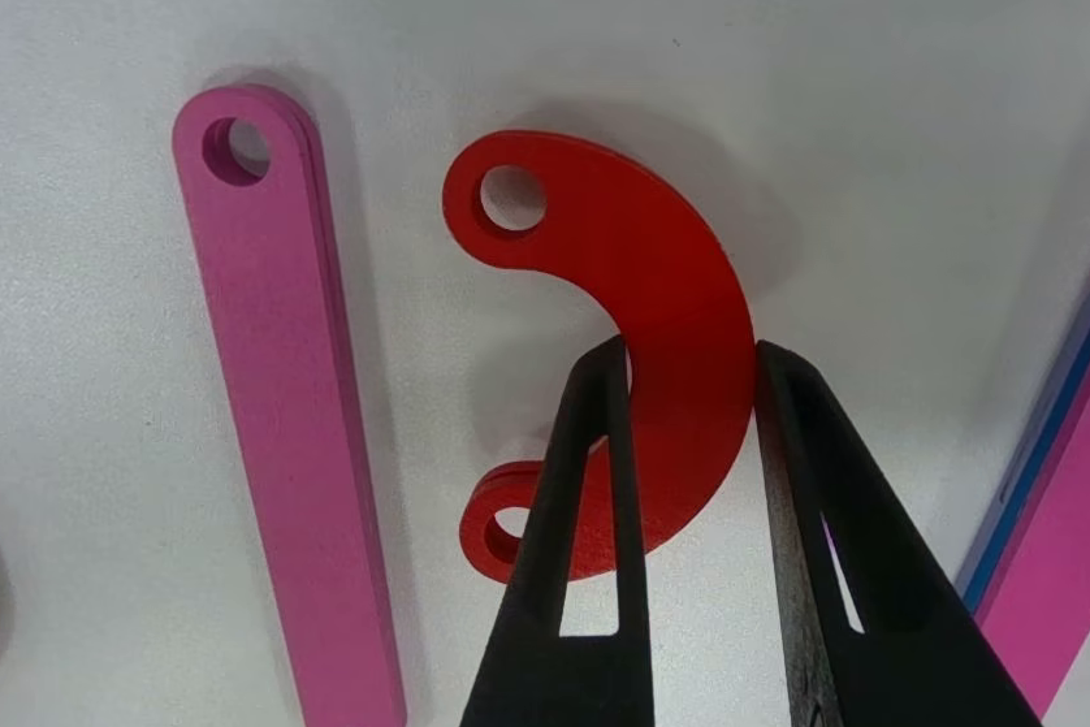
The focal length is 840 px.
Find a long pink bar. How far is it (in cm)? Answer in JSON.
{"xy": [262, 230], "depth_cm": 11.8}
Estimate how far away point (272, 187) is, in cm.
11.6
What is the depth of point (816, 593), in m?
0.083
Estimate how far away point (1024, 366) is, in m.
0.137
